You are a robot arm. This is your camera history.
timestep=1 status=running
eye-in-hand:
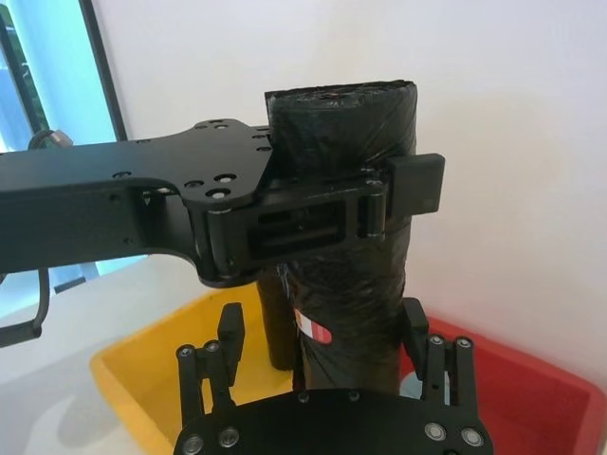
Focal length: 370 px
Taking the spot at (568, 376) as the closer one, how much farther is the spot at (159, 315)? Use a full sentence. The spot at (159, 315) is farther from the camera than the spot at (568, 376) by 19.5 centimetres.
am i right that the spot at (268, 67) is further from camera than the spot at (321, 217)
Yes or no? yes
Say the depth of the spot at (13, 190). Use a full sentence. Measured from the camera, the spot at (13, 190) is 11.9 centimetres away.
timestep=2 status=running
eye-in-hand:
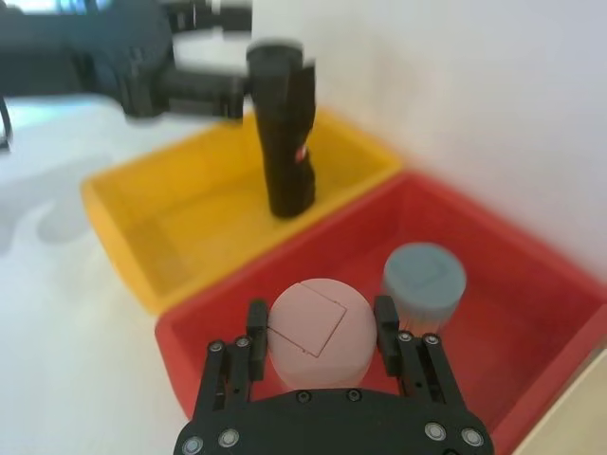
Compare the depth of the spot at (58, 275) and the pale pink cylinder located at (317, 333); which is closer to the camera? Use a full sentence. When the spot at (58, 275) and the pale pink cylinder located at (317, 333) are compared by distance to the camera, the closer is the pale pink cylinder located at (317, 333).
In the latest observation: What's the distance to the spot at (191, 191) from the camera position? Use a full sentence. The camera is separated from the spot at (191, 191) by 38.0 centimetres.
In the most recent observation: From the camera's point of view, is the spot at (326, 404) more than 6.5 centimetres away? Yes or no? yes
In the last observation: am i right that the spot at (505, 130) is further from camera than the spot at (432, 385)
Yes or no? yes
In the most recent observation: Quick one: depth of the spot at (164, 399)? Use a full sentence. The distance from the camera to the spot at (164, 399) is 25.3 centimetres.
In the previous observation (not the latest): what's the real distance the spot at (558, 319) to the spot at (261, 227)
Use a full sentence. In the real scene, the spot at (558, 319) and the spot at (261, 227) are separated by 31.0 centimetres, point to point.
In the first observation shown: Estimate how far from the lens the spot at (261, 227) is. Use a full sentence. Seen from the camera, the spot at (261, 227) lies at a depth of 12.4 centimetres.
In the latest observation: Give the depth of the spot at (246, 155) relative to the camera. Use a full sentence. The distance between the lens and the spot at (246, 155) is 39.2 centimetres.
